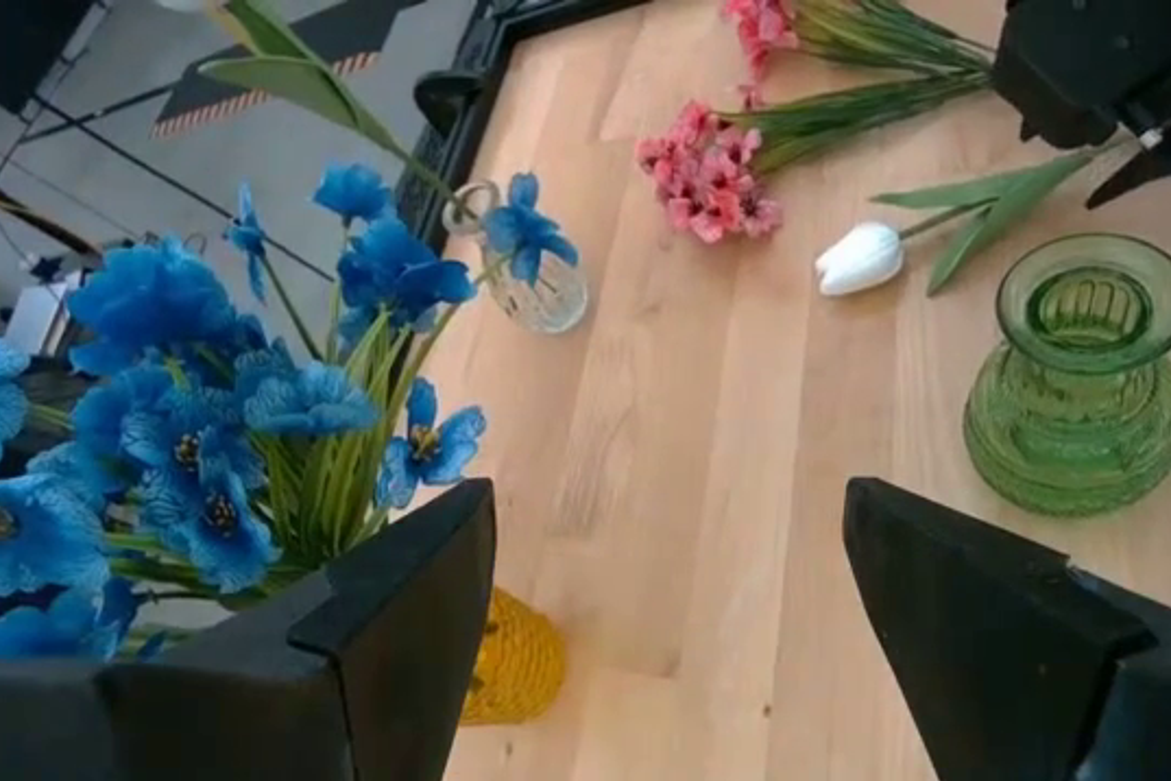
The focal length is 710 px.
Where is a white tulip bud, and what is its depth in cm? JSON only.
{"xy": [864, 260], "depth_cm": 37.9}
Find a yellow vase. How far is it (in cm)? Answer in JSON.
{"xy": [520, 668], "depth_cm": 34.4}
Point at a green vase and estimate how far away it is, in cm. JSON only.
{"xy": [1071, 415], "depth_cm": 24.0}
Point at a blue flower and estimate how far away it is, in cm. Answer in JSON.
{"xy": [524, 236], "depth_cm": 22.7}
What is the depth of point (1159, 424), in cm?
24.1
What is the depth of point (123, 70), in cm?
400.8
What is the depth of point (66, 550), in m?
0.151
